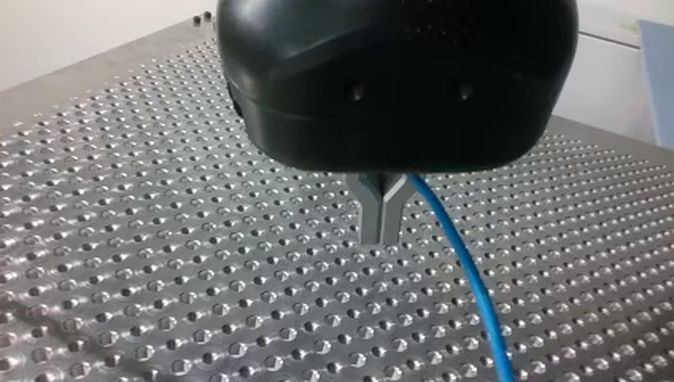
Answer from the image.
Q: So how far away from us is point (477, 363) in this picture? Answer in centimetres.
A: Approx. 28 centimetres.
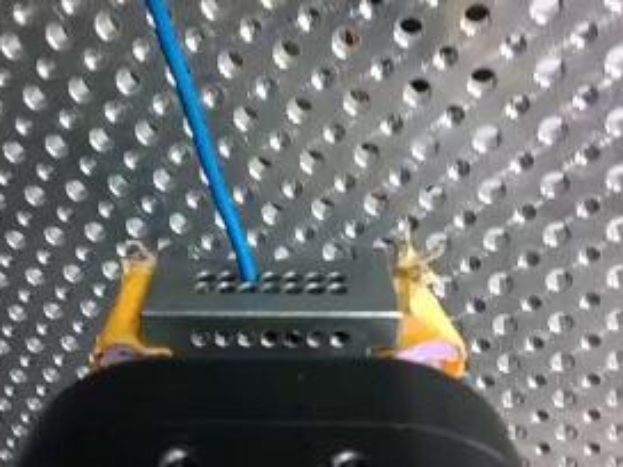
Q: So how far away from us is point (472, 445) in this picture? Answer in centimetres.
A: Approx. 8 centimetres.
